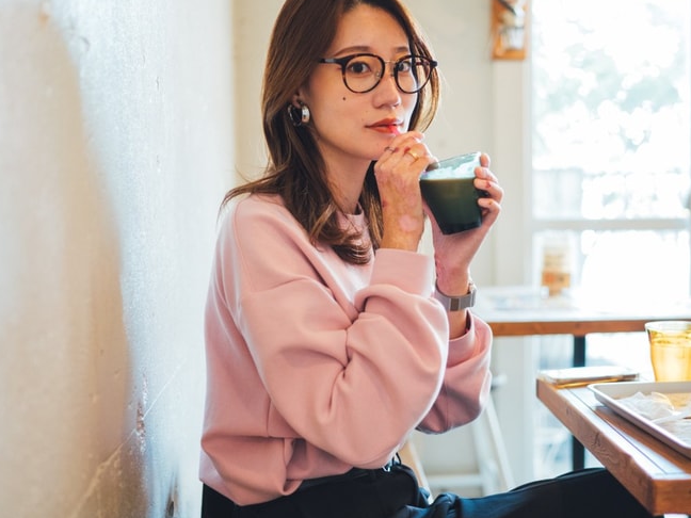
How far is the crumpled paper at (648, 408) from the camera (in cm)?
119.5
